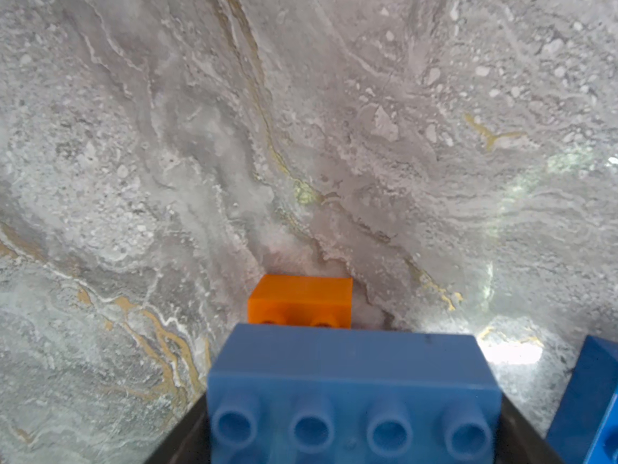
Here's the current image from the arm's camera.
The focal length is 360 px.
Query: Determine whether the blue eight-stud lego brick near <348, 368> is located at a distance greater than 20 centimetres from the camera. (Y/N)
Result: N.
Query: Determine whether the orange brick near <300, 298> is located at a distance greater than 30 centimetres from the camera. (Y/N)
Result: N.
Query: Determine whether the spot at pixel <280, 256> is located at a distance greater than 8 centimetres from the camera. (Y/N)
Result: Y.
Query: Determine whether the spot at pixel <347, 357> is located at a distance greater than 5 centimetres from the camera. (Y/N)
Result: Y.
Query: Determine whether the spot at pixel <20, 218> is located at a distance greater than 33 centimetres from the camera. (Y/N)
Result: N.
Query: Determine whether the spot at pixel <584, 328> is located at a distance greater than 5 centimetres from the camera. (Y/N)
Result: Y.
